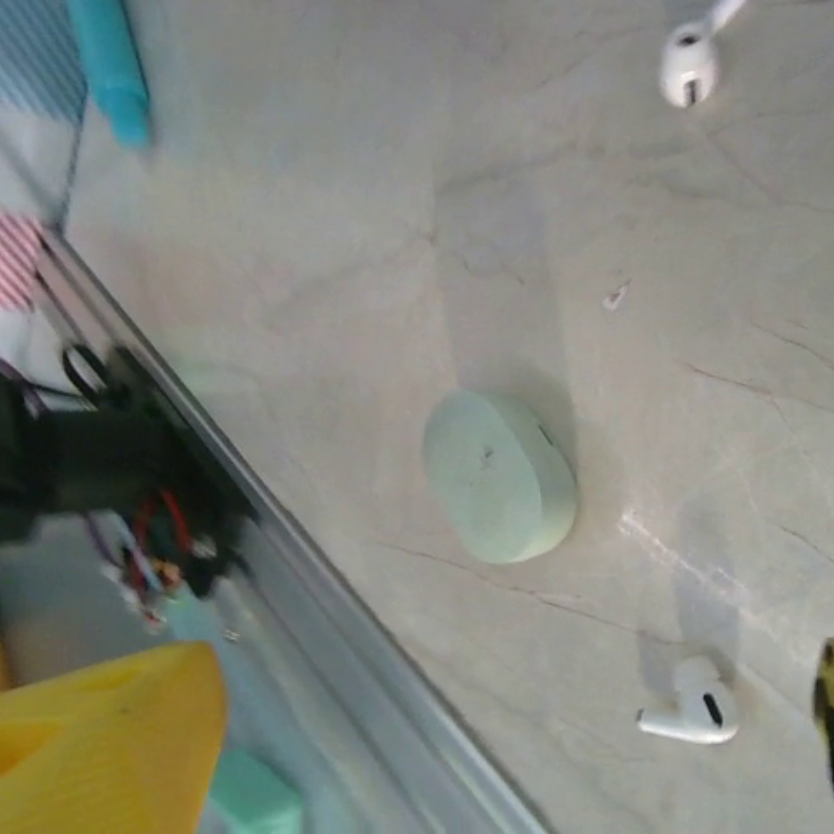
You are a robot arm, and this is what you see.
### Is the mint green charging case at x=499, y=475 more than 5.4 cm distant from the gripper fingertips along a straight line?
yes

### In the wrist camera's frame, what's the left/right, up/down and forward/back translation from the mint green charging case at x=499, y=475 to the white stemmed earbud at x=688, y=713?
right: 5.1 cm, down: 6.2 cm, back: 3.1 cm

